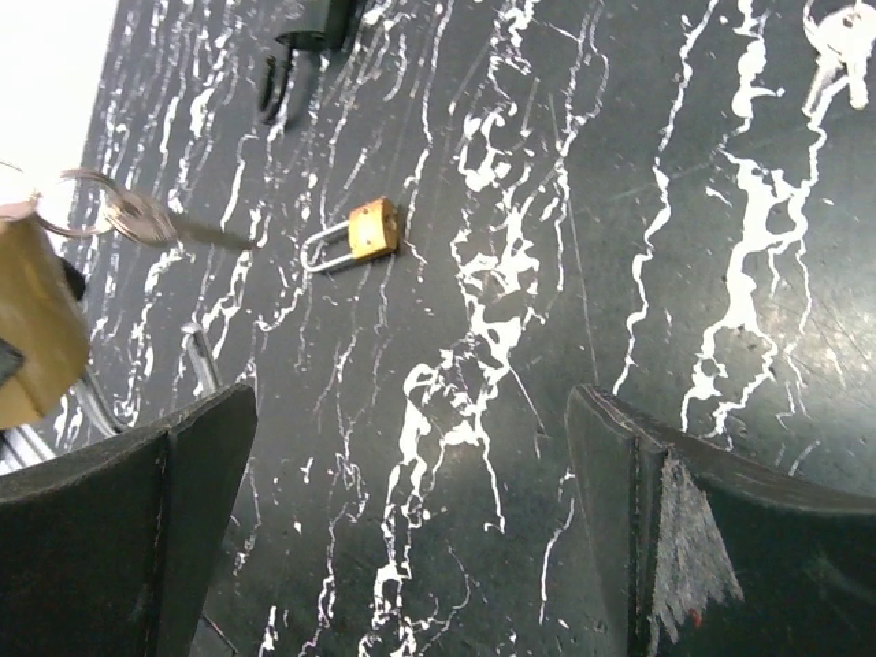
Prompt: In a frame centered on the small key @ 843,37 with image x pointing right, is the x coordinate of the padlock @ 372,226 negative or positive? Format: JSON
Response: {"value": "negative"}

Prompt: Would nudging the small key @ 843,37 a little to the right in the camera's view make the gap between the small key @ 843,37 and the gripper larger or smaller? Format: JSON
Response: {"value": "larger"}

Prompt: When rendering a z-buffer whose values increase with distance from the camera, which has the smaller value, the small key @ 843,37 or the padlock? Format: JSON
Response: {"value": "the small key"}

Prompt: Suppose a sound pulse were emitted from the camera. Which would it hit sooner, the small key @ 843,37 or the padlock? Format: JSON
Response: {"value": "the small key"}

